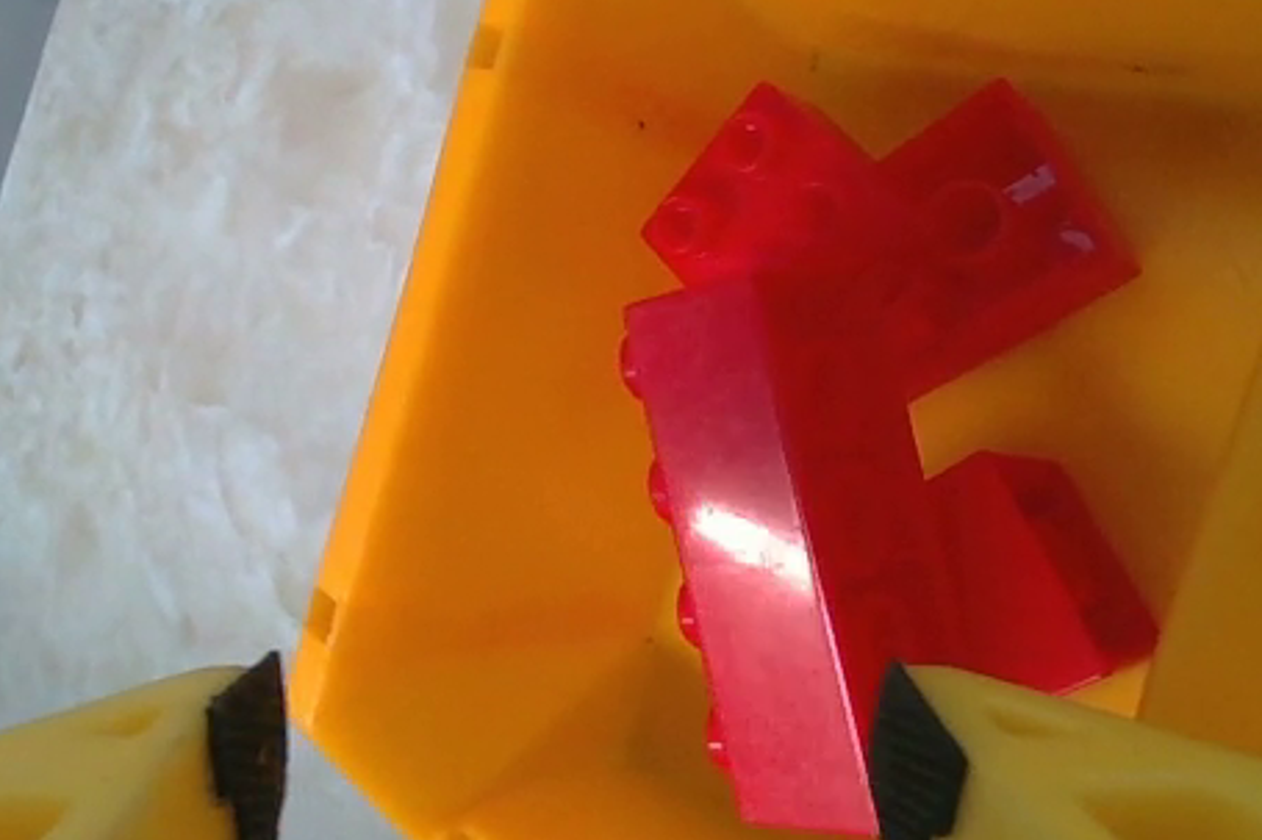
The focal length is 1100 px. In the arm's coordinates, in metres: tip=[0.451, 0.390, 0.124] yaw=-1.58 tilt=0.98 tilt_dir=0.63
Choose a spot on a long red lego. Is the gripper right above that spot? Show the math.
Long red lego: at (778, 578)
Spot straight below the gripper: (823, 692)
Gap right in the picture ≈ -0.005 m
Gap up in the picture ≈ 0.013 m
Picture right, in the arm's axes = (cos(yaw), sin(yaw)) = (cos(-1.58), sin(-1.58)) = (-0.009, -1.000)
Picture up, in the arm's axes = (-sin(yaw), cos(yaw)) = (1.000, -0.009)
Move = gap right * picture right + gap up * picture up = -0.005 * (-0.009, -1.000) + 0.013 * (1.000, -0.009) = (0.013, 0.005) m
New position = tip + move = (0.451, 0.390) + (0.013, 0.005) = (0.464, 0.395) m
Length of the move = sqrt(0.013^2 + 0.005^2) = 0.014 m
Lined up (within 0.02 m)? 0.014 < 0.02, so yes
